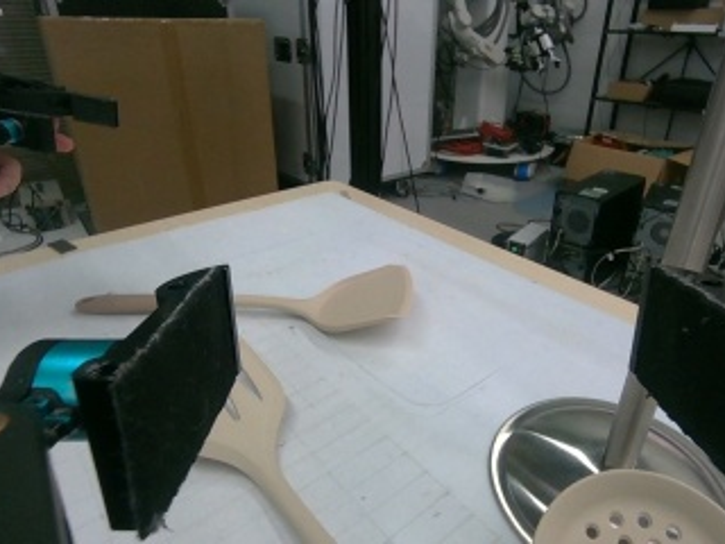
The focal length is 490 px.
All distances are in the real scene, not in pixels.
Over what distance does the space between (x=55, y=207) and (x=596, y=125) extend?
303.1cm

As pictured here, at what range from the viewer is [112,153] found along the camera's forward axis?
179.6 cm

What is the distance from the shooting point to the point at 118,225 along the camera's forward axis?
1.900 meters

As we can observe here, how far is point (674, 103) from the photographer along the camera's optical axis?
2.571m

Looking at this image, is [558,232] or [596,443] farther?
[558,232]

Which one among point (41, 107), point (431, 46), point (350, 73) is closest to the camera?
point (41, 107)

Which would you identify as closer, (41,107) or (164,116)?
(41,107)

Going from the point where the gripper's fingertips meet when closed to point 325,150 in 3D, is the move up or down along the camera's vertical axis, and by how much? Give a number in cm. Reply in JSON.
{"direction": "up", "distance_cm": 40.5}

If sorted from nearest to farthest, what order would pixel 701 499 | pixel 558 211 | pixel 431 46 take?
1. pixel 701 499
2. pixel 558 211
3. pixel 431 46

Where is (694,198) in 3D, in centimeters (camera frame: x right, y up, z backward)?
(14.1, 3.1, -20.1)

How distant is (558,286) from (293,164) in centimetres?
209.9

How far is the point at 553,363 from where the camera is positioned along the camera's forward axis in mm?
400

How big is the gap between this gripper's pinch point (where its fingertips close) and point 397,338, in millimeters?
331

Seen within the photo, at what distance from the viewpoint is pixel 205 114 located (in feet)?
6.243

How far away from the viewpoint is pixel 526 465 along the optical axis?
307 mm

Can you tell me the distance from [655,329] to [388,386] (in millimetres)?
302

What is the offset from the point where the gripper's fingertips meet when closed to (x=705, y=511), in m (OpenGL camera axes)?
(0.144, -0.104, -0.106)

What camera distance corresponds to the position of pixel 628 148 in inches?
98.78

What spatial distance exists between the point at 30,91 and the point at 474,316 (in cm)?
41.5

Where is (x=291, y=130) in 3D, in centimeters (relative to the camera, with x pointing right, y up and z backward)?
(-34.0, 68.0, -237.9)

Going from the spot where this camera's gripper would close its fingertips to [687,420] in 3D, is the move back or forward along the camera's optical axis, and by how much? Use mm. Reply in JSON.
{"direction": "back", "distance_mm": 28}

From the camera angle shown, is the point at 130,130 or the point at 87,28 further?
the point at 130,130

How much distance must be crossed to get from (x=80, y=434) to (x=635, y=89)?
3261 mm

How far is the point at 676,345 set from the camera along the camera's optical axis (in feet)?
0.283

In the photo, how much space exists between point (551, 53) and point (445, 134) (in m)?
0.745

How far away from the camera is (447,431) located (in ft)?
1.115

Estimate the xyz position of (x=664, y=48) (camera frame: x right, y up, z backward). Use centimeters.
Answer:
(173.8, 128.3, -273.0)
